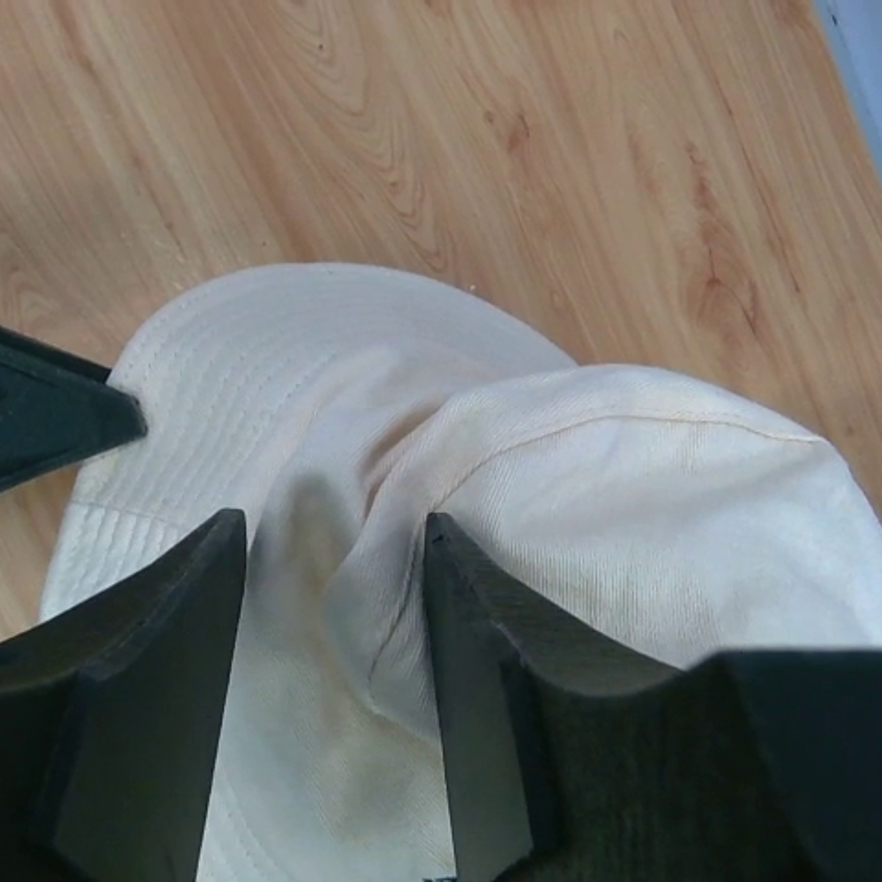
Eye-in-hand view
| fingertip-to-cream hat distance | 84 millimetres. |
